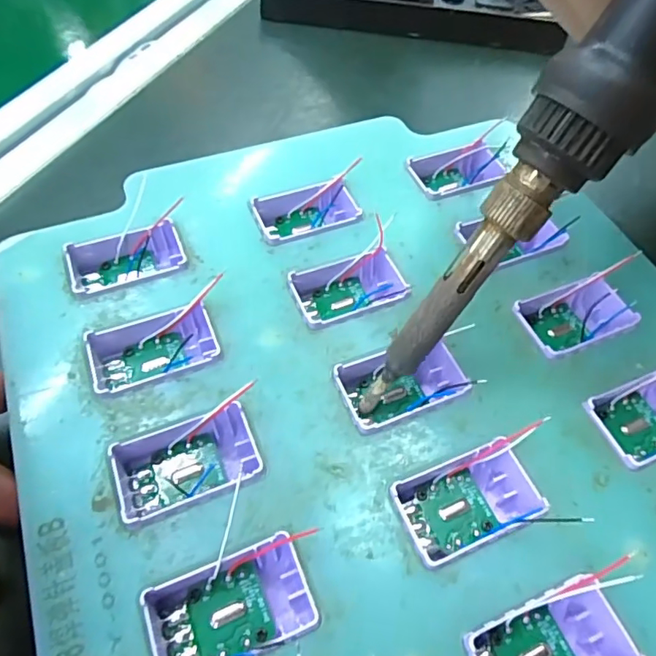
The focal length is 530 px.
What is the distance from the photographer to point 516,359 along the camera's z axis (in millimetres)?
139

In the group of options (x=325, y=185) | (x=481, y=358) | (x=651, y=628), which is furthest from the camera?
(x=325, y=185)

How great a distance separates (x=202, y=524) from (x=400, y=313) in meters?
0.07

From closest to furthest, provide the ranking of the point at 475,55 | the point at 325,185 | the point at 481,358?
the point at 481,358
the point at 325,185
the point at 475,55

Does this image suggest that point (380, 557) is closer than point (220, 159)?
Yes

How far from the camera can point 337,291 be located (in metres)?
0.16

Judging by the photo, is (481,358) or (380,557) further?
(481,358)

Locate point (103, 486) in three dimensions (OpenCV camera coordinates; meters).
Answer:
(-0.049, 0.035, 0.115)

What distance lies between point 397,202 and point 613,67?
8.4cm

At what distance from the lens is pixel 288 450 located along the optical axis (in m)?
0.12

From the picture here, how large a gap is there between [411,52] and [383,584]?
0.26 metres

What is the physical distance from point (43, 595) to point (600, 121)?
13.7 centimetres

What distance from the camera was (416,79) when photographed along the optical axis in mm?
264

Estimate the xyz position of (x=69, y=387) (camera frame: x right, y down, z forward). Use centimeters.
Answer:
(-6.3, 1.4, 12.7)

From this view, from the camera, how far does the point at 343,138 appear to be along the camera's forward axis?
7.32 inches

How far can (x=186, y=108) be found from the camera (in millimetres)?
244

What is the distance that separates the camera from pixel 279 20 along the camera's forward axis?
0.920 ft

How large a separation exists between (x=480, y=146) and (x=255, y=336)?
10.8cm

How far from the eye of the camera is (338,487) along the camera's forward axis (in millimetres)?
118

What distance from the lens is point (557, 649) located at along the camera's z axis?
10.9 centimetres

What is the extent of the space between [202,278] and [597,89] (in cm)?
10.3

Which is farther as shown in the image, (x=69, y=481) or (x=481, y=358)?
(x=481, y=358)

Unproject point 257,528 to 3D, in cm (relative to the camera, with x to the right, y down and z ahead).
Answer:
(-1.5, 4.3, 11.2)
